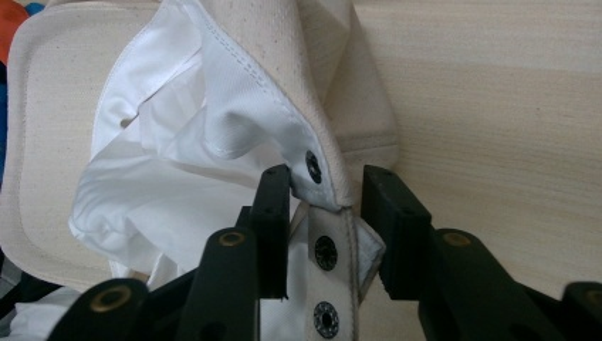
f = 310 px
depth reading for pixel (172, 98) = 15.9 centimetres.
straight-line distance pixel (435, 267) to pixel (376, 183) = 3.0 centimetres.
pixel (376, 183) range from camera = 9.0 centimetres.
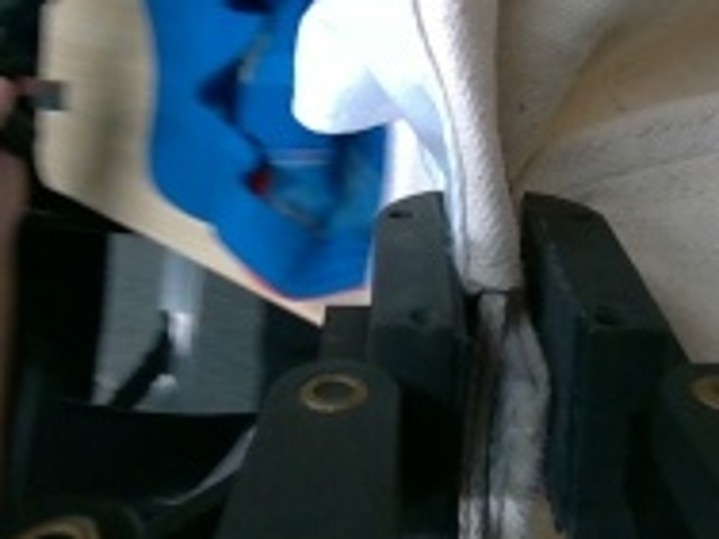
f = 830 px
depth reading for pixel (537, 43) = 9.9 centimetres.
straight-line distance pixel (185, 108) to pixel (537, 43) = 39.4 centimetres.
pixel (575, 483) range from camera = 8.1 centimetres.
